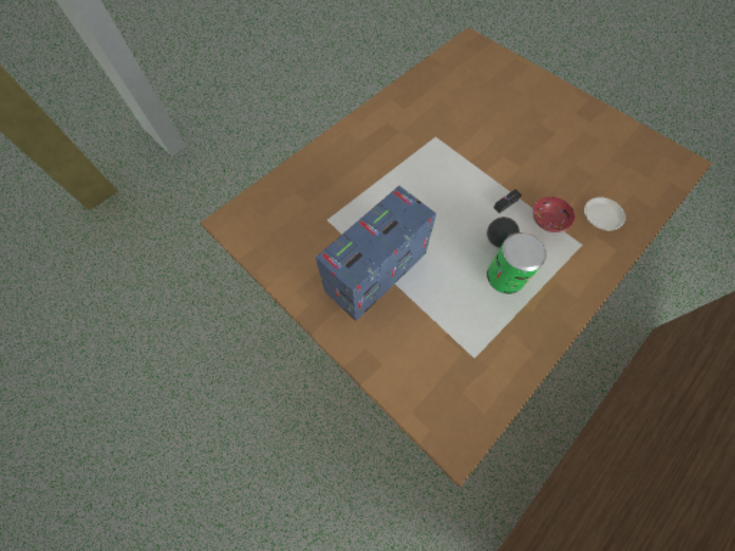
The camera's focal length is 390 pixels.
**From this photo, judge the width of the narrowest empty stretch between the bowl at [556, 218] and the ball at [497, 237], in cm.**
4.5

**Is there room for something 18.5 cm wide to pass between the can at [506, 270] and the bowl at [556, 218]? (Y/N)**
N

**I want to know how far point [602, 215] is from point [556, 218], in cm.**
9.9

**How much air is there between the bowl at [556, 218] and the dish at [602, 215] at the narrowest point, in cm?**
3.8

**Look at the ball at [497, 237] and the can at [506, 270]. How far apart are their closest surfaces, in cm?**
1.6

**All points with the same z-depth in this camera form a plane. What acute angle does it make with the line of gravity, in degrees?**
65

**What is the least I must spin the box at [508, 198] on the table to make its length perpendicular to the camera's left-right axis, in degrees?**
54

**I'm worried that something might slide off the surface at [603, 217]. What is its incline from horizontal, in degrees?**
1

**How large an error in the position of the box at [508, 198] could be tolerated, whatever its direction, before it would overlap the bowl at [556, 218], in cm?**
3.5

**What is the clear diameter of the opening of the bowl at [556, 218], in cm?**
8.0

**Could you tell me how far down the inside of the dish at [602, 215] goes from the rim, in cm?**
1.0

